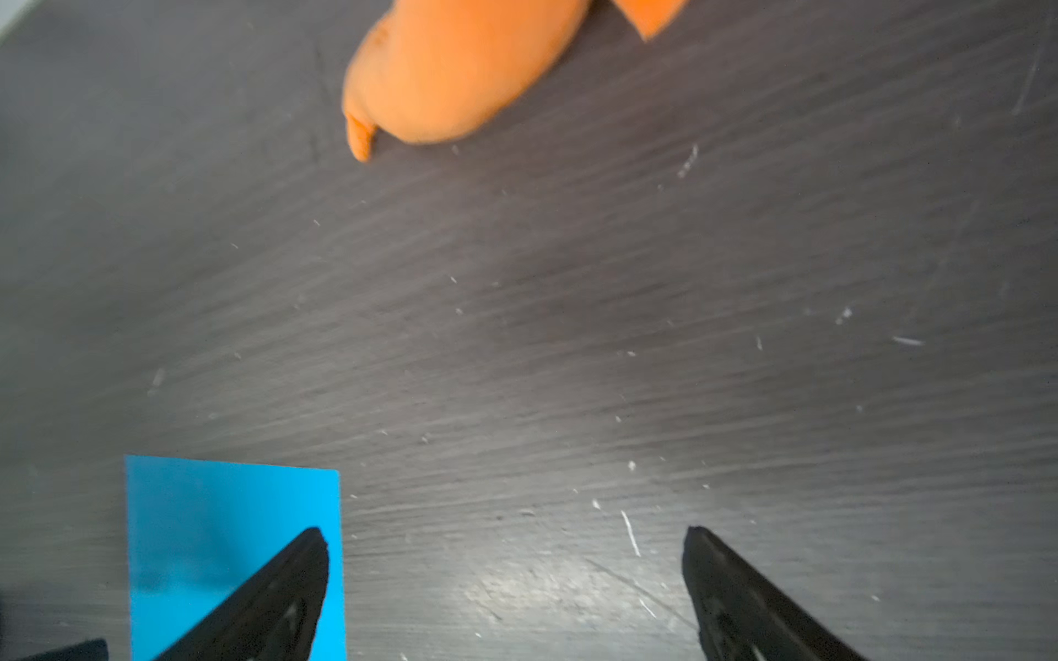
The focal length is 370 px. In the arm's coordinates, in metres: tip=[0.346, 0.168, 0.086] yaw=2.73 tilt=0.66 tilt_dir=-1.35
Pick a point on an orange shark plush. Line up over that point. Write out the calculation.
Orange shark plush: at (458, 75)
Where the gripper would land: (571, 469)
Gap right in the image ≈ -0.027 m
Gap up in the image ≈ 0.136 m
Image right, in the arm's axes = (cos(yaw), sin(yaw)) = (cos(2.73), sin(2.73)) = (-0.916, 0.400)
Image up, in the arm's axes = (-sin(yaw), cos(yaw)) = (-0.400, -0.916)
Move = gap right * image right + gap up * image up = -0.027 * (-0.916, 0.400) + 0.136 * (-0.400, -0.916) = (-0.030, -0.135) m
New position = tip + move = (0.346, 0.168) + (-0.030, -0.135) = (0.316, 0.033) m
Distance to move = sqrt((-0.030)^2 + (-0.135)^2) = 0.138 m
Lined up before the move (within 0.02 m)? 0.138 >= 0.02, so no
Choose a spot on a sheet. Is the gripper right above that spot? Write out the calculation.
Sheet: at (194, 515)
Where the gripper would land: (571, 469)
Gap right in the image ≈ -0.245 m
Gap up in the image ≈ -0.052 m
Image right, in the arm's axes = (cos(yaw), sin(yaw)) = (cos(2.73), sin(2.73)) = (-0.916, 0.400)
Image up, in the arm's axes = (-sin(yaw), cos(yaw)) = (-0.400, -0.916)
Move = gap right * image right + gap up * image up = -0.245 * (-0.916, 0.400) + (-0.052) * (-0.400, -0.916) = (0.245, -0.050) m
New position = tip + move = (0.346, 0.168) + (0.245, -0.050) = (0.591, 0.118) m
Distance to move = sqrt(0.245^2 + (-0.050)^2) = 0.250 m
Lined up (within 0.02 m)? 0.250 >= 0.02, so no
